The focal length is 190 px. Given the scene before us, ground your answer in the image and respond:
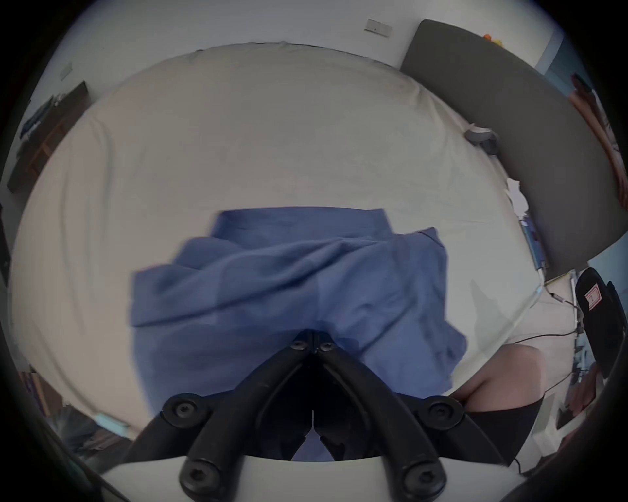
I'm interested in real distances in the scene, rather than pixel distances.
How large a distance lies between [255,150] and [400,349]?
0.25 meters

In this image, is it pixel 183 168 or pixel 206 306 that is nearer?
pixel 206 306

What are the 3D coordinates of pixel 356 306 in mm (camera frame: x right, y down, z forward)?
(33, 43, 139)

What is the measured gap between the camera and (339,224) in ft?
0.54

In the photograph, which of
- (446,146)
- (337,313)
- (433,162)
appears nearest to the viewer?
(337,313)

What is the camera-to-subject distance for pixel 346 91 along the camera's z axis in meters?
0.32

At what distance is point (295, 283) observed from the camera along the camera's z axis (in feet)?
0.44

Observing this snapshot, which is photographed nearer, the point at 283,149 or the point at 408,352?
the point at 408,352

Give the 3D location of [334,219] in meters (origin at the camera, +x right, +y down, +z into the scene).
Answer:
(0.018, -0.030, 0.167)

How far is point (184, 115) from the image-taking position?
0.21 meters

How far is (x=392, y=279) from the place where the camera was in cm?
15.4

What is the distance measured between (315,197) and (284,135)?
0.11 meters

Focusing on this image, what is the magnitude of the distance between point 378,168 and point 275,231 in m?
0.16

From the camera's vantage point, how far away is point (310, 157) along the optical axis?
20.2cm

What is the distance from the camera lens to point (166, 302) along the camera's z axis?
0.11 metres

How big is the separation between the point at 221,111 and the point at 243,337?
0.32 m

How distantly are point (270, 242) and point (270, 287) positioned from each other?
1.54 inches

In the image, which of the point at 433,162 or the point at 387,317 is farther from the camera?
the point at 433,162

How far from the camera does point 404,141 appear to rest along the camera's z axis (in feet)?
0.88

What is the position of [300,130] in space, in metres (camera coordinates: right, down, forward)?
(-0.019, -0.167, 0.222)

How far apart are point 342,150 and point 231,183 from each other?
146 mm

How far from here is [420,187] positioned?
224 millimetres

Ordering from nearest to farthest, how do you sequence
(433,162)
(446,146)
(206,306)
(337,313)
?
(206,306), (337,313), (433,162), (446,146)
